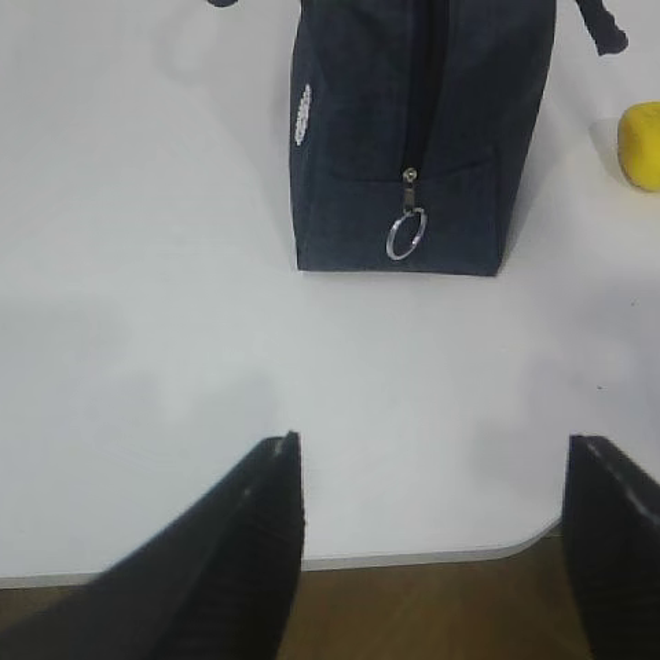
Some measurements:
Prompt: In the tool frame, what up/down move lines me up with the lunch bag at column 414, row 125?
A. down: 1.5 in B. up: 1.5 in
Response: B

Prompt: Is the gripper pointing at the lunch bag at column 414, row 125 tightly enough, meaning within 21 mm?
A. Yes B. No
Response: B

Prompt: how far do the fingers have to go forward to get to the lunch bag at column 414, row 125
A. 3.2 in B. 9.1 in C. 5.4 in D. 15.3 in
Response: B

